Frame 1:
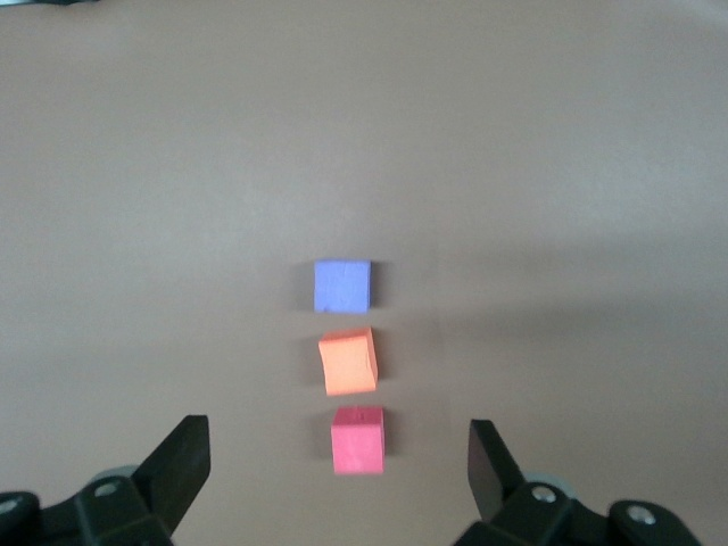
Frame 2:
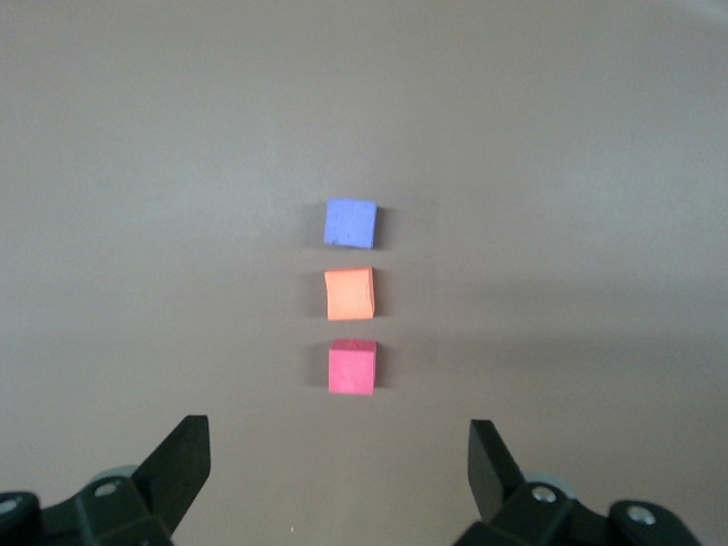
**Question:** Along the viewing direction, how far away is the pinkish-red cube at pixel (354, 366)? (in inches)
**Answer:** about 23.0 in

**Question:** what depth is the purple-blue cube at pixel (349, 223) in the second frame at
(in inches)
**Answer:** about 22.3 in

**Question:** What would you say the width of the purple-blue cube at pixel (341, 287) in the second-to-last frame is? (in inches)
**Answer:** about 2.5 in

